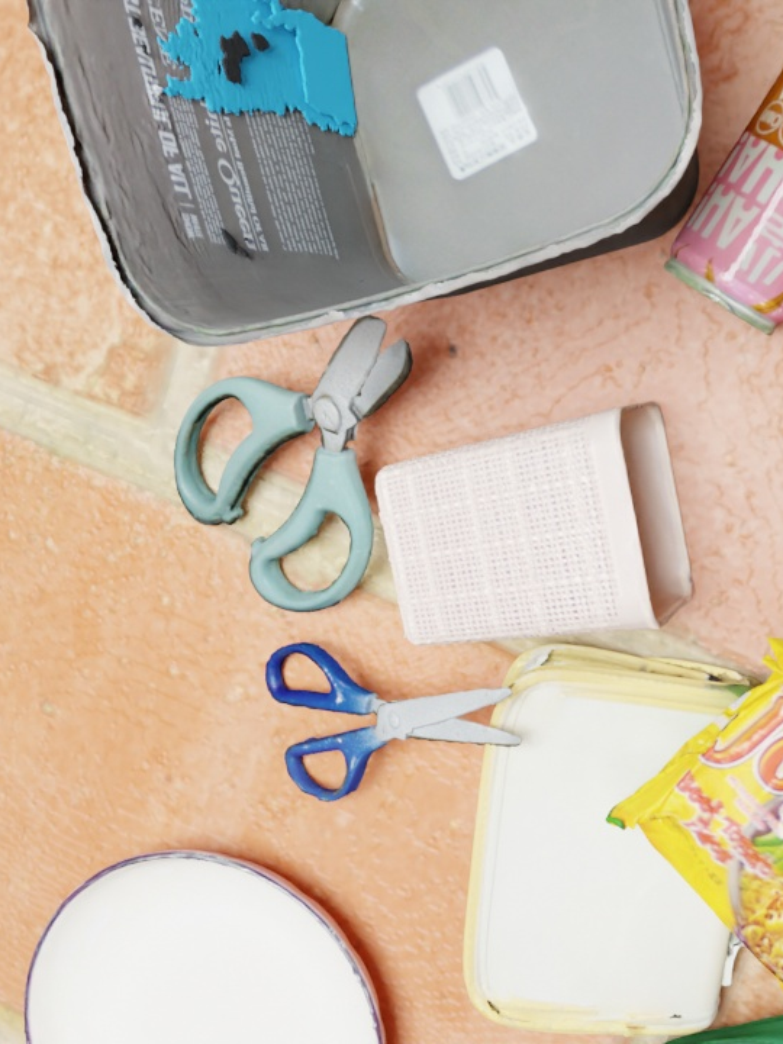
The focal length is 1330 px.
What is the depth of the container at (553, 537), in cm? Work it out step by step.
Edges: (389, 563), (679, 505)
Physical size ≈ 12.7 cm
Size in pixels = √((679 - 389)² + (563 - 505)²) = 296 px
Distance = focal length · physical size / size in pixels = 1330 · 12.7 / 296 = 57.1 cm
